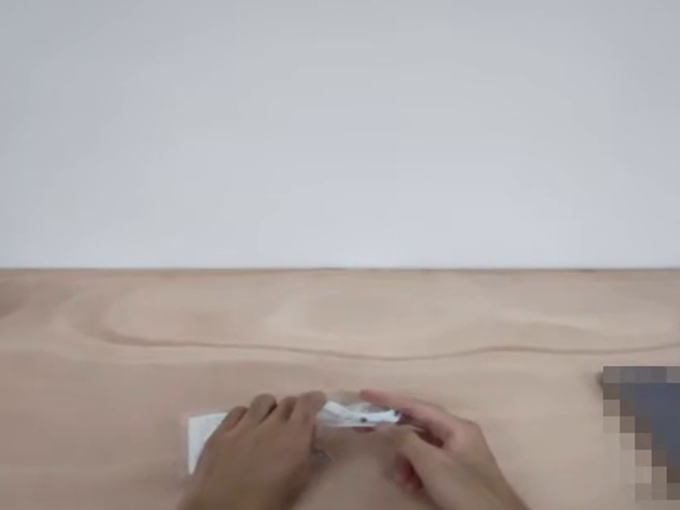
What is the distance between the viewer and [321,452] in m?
0.412

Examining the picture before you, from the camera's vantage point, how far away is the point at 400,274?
2.295 feet

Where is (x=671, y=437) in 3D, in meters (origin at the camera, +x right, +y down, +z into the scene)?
(0.275, 0.201, 0.423)

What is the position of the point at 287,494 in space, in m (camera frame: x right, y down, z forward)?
(-0.035, 0.216, 0.355)

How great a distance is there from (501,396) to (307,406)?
0.207 m

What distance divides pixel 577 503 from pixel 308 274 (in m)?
0.435

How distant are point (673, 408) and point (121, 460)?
1.533ft

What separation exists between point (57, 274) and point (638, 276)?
30.93 inches

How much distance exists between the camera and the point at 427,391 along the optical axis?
0.493 m

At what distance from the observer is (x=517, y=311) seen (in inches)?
24.73

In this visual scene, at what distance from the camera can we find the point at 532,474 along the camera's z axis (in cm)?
40.6

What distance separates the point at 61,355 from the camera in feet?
1.725

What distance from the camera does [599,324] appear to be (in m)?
0.608

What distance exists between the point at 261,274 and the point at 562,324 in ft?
1.245

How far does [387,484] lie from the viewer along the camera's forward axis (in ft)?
1.286

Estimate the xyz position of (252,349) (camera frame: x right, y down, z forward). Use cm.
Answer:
(-8.9, 13.0, 54.2)

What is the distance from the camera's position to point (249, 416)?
390 mm
